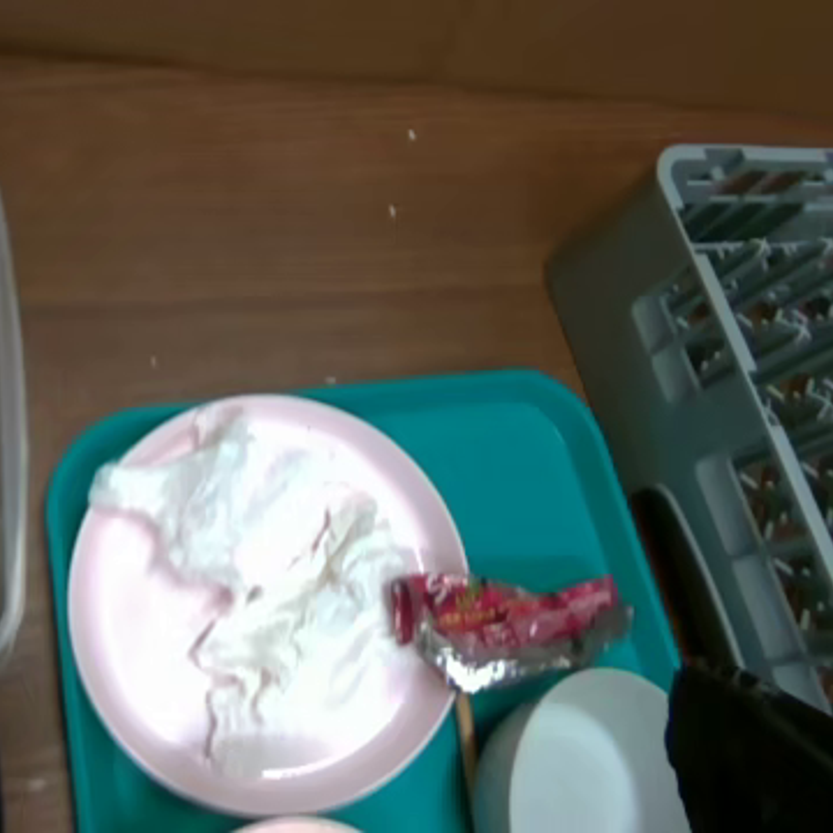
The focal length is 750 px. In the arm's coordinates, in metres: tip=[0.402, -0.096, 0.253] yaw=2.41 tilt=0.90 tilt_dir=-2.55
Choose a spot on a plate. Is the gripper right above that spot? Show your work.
Plate: pixel (139, 612)
Going straight down, the gripper lands at: (138, 721)
Error right in the image ≈ -0.003 m
Error up in the image ≈ 0.045 m
Image right, in the arm's axes = (cos(yaw), sin(yaw)) = (cos(2.41), sin(2.41)) = (-0.744, 0.668)
Image up, in the arm's axes = (-sin(yaw), cos(yaw)) = (-0.668, -0.744)
Move = error right · image right + error up · image up = -0.003 · (-0.744, 0.668) + 0.045 · (-0.668, -0.744) = (-0.028, -0.035) m
Target = tip + move = (0.402, -0.096) + (-0.028, -0.035) = (0.374, -0.131) m
Length of the move = √((-0.028)² + (-0.035)²) = 0.045 m
Lined up (within 0.02 m)? 0.045 ≥ 0.02, so no
